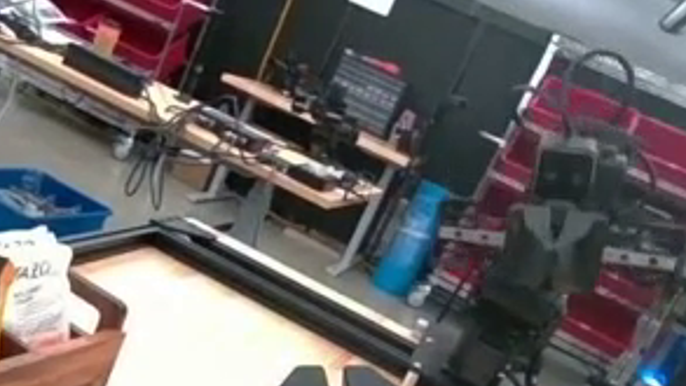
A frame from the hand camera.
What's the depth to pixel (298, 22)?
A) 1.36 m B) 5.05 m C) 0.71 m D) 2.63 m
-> B) 5.05 m
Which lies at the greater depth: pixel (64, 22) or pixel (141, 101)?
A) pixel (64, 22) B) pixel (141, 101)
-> A) pixel (64, 22)
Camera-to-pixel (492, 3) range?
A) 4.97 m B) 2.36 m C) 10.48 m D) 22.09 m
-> A) 4.97 m
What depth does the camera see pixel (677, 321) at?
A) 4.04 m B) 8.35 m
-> A) 4.04 m
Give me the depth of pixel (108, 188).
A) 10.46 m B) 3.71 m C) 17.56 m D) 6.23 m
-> B) 3.71 m
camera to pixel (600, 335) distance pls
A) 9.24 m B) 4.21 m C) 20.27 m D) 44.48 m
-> B) 4.21 m
